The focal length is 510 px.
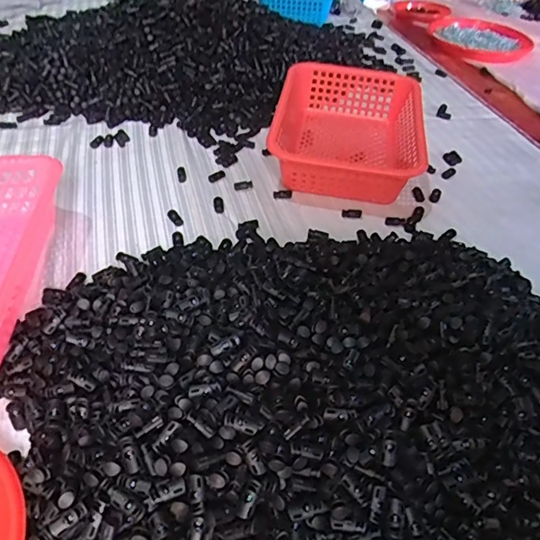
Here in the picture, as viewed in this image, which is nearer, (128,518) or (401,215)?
(128,518)

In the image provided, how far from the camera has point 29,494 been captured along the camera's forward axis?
15.29 inches

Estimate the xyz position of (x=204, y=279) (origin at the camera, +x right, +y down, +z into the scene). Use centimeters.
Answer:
(-6.9, 1.0, 53.6)

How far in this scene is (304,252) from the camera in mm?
569

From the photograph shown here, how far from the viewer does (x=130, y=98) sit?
0.869 meters

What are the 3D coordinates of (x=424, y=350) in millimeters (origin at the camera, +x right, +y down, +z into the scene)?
(132, 69, 436)

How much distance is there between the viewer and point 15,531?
1.227ft

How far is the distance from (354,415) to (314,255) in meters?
0.216

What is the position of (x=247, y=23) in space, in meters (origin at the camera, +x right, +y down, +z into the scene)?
(-0.042, -0.461, 0.955)

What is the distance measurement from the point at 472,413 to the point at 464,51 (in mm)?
1028

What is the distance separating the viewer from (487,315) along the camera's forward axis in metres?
0.513

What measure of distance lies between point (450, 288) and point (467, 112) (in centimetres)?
61.3

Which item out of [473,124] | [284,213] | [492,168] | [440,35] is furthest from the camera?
[440,35]

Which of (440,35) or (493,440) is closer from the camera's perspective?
(493,440)

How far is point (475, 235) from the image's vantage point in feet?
2.251

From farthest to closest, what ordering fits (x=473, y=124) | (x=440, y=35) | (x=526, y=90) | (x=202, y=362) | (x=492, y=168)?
(x=440, y=35), (x=526, y=90), (x=473, y=124), (x=492, y=168), (x=202, y=362)

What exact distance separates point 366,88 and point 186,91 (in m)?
0.304

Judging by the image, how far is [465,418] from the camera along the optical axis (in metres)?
0.420

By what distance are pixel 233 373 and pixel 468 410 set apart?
19.8 centimetres

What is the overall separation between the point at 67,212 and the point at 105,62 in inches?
14.41

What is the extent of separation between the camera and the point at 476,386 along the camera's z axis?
1.445 ft

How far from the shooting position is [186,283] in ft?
1.758
